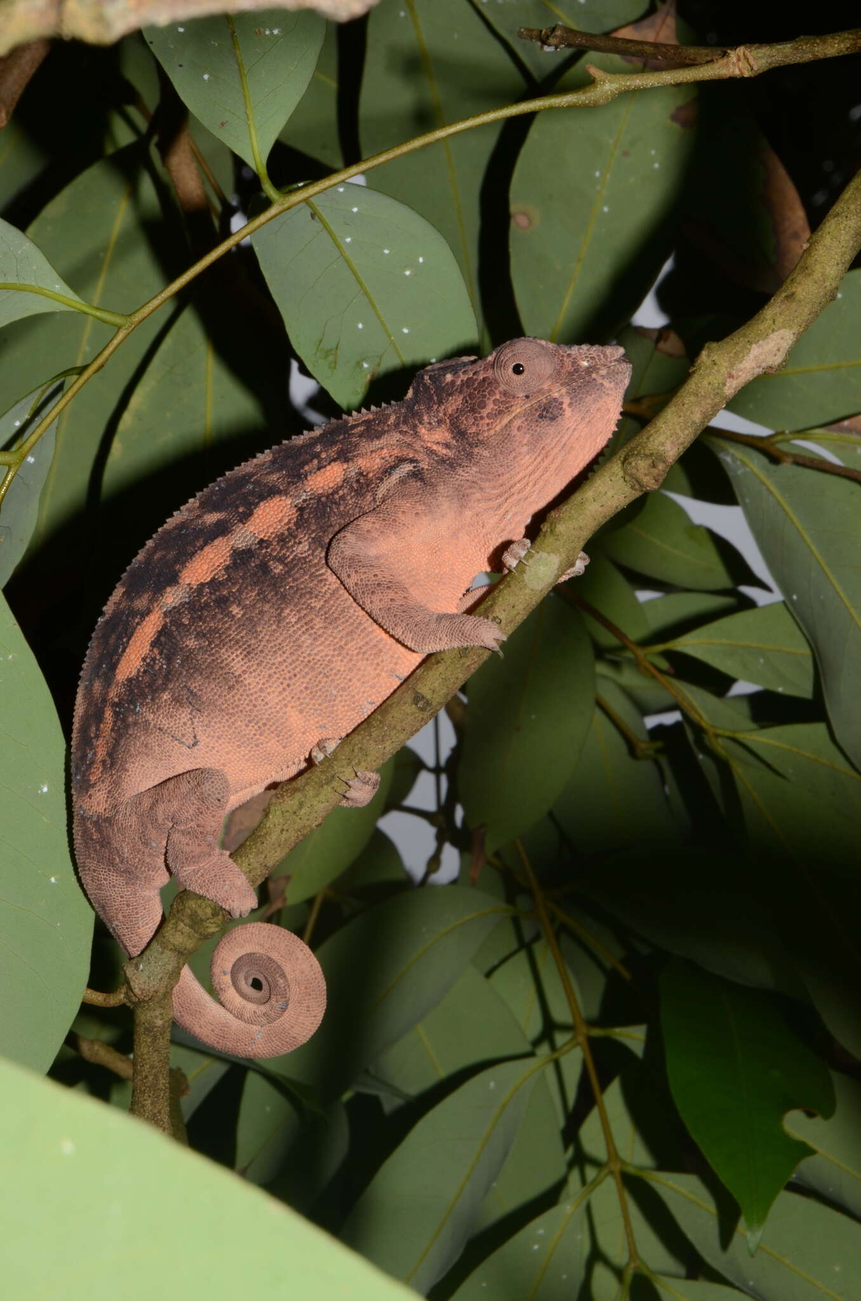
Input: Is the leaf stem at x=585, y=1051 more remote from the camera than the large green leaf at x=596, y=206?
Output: Yes
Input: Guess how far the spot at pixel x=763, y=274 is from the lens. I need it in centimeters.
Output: About 29 centimeters
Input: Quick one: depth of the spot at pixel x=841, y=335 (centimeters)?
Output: About 27 centimeters
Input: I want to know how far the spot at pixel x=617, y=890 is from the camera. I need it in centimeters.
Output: About 31 centimeters
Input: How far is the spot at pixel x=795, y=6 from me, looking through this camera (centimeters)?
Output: About 34 centimeters
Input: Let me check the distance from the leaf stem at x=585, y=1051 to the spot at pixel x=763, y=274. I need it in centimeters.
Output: About 18 centimeters
